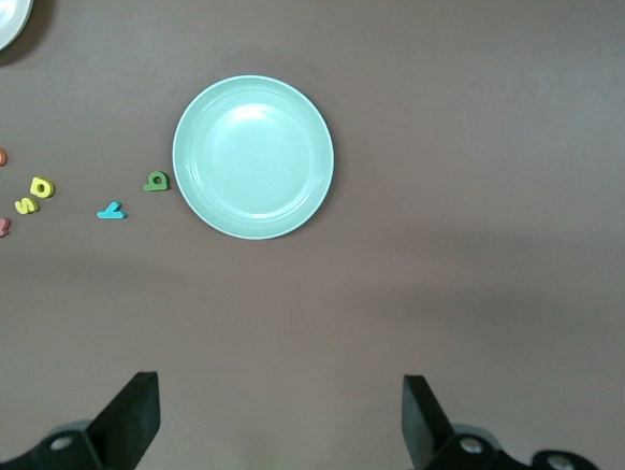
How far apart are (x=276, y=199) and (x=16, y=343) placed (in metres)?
0.450

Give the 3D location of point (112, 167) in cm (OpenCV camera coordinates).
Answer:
(-26.4, -8.9, 54.4)

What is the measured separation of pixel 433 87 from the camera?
1.665 feet

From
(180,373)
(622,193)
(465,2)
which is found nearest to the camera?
(465,2)

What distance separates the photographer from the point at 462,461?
98 mm

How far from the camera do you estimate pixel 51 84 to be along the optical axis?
20.46 inches

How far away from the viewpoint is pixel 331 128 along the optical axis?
1.716 feet

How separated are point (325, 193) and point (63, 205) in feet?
1.169

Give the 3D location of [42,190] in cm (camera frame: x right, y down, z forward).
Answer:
(-36.4, -5.9, 55.4)

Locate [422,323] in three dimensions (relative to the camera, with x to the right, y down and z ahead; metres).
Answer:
(0.154, 0.123, 0.582)

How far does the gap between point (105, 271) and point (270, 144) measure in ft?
0.964

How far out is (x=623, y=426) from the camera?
0.611 metres

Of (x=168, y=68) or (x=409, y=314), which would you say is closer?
(x=168, y=68)

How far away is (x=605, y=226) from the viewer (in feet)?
1.777

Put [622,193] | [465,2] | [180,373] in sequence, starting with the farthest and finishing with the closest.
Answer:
1. [180,373]
2. [622,193]
3. [465,2]

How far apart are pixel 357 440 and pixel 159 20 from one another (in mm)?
641

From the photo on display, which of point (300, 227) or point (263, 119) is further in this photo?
point (300, 227)

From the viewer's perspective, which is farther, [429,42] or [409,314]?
[409,314]

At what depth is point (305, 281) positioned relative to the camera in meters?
0.574

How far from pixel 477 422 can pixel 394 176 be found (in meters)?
0.389

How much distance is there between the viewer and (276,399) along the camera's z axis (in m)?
0.621

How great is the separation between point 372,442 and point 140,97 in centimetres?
59.0

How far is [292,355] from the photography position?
1.975 ft
